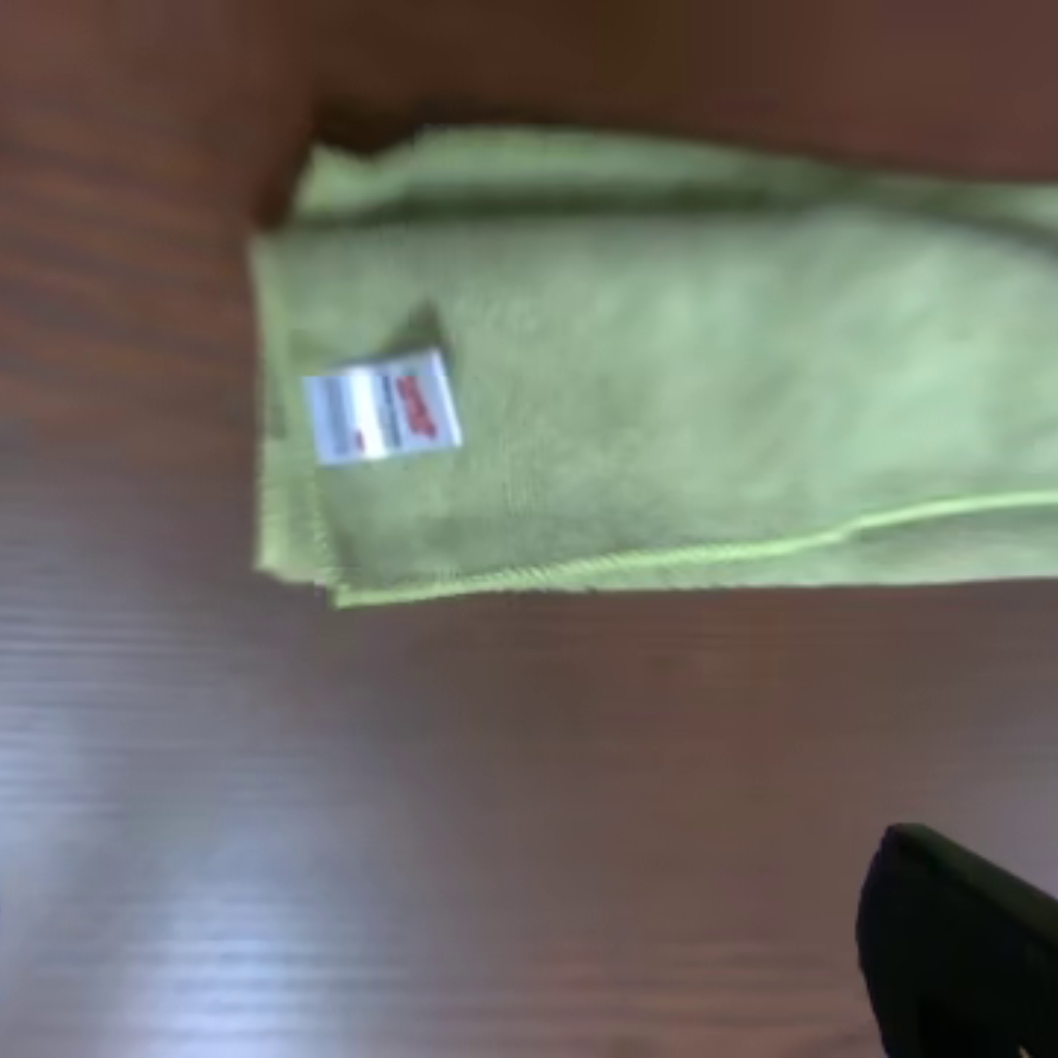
required jaw opening for the white tag @ (380, 401)	22 millimeters
